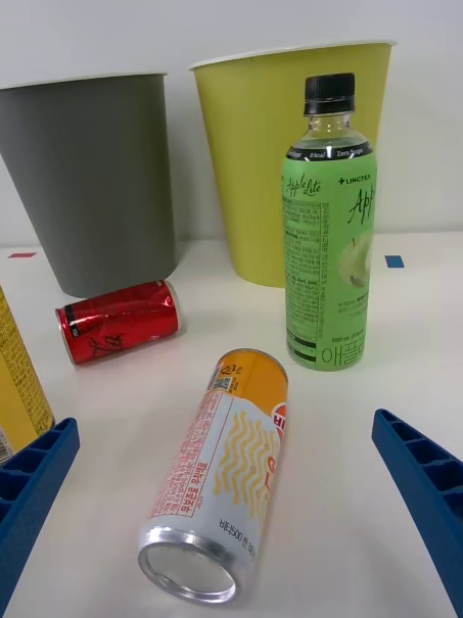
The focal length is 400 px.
Q1. Point (292, 562) and point (166, 454): which one is nearer to the camera?
A1. point (292, 562)

Q2. Relative to the camera, is point (288, 511) nearer than the slim orange-and-pink metal can at (224, 471)?
A2. no

Q3. In terms of distance to the camera, which is greater: point (60, 248) or point (287, 536)?
A3. point (60, 248)

Q4. Please give distance of point (292, 562) from point (93, 70). Use centimeters.
A4. 59.1 cm

Q5. How far does point (288, 511) sit from the slim orange-and-pink metal can at (224, 471)? Use centimeters.
A5. 5.9 cm

Q6. Range to point (93, 70)? Use centimeters.
A6. 52.6 cm

Q7. Can you tell how far point (390, 34) is from the camera? Use centimeters.
A7. 45.9 cm

